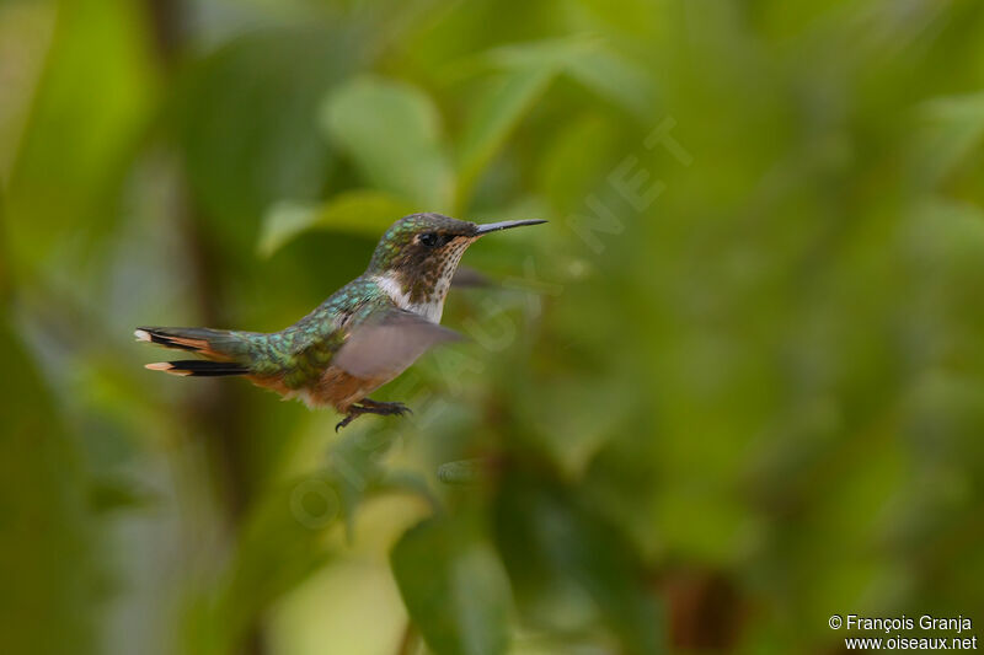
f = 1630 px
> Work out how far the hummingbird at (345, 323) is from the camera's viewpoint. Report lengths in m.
Approximately 0.278 meters
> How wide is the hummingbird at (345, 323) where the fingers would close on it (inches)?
Approximately 0.9 inches
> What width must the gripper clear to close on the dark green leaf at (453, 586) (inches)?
Approximately 0.9 inches
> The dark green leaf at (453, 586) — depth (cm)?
Approximately 37.5 centimeters
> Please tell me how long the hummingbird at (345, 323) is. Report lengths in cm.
Approximately 7.0 centimeters
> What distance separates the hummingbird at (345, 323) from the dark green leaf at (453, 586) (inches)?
Approximately 4.5 inches
